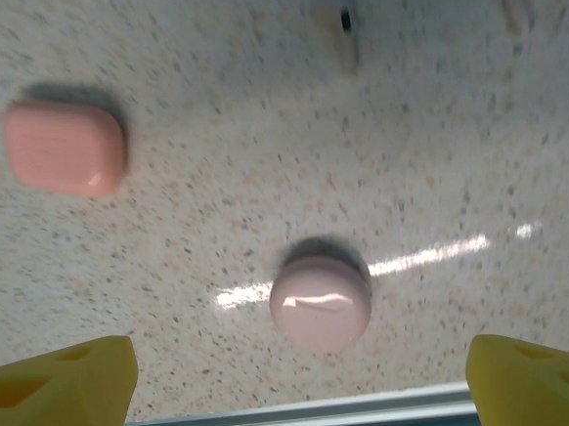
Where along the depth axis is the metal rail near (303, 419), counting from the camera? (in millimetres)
About 223 mm
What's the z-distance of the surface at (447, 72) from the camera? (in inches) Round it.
About 6 in
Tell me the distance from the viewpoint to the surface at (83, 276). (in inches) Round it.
About 9 in
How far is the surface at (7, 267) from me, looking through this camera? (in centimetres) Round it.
About 24 cm
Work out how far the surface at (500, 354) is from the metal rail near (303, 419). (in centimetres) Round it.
About 17 cm
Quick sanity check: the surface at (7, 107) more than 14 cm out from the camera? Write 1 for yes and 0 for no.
1
